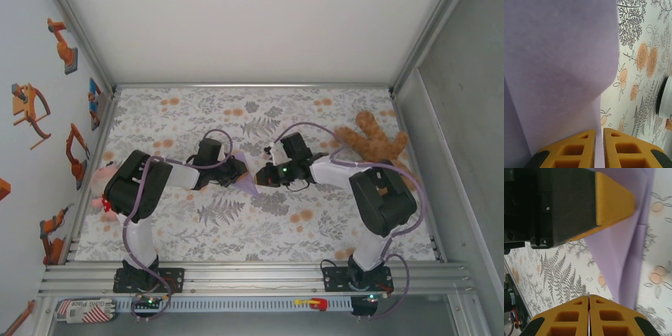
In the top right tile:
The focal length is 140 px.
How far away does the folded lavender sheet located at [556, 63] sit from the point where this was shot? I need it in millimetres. Approximately 66 millimetres.
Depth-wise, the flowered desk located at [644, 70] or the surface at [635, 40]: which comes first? The surface at [635, 40] sits closer.
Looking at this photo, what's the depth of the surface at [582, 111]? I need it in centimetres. It's roughly 8.7 centimetres from the lens.
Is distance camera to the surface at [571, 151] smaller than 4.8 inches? Yep
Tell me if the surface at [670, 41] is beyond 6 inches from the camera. Yep
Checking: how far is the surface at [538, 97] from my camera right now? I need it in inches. Somewhere near 2.5 inches.
